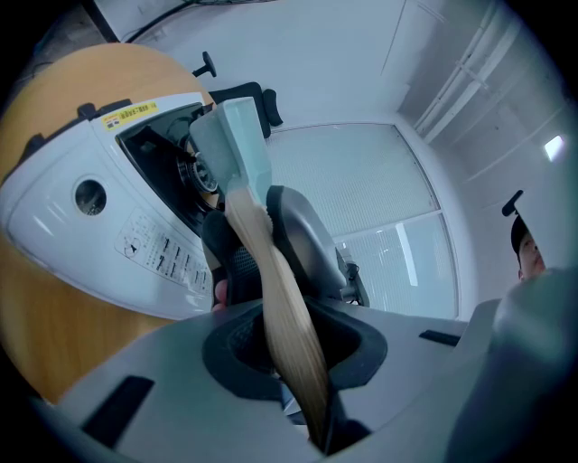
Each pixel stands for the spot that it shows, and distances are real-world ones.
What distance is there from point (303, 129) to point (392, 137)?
933 mm

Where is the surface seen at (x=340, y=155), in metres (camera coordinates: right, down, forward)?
(0.414, -0.627, 1.015)

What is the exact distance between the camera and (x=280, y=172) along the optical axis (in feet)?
3.278

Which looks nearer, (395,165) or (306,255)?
(306,255)

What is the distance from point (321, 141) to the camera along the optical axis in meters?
1.050

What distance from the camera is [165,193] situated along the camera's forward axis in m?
0.103

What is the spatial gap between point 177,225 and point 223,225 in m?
0.082

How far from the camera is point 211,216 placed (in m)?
0.076

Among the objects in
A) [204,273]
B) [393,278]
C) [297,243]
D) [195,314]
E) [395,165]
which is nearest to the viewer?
[297,243]

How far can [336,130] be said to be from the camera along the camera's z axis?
3.530 ft

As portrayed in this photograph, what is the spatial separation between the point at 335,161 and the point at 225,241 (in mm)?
1156

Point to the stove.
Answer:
(63, 226)

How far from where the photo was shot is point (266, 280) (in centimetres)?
6.2

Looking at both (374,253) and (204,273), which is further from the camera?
(374,253)

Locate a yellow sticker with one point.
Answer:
[129, 111]

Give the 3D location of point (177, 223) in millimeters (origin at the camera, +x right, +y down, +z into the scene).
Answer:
(-114, -7, 115)

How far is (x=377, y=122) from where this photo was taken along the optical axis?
1.088m

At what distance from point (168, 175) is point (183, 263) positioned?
9.2cm

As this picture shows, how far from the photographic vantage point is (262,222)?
67 mm
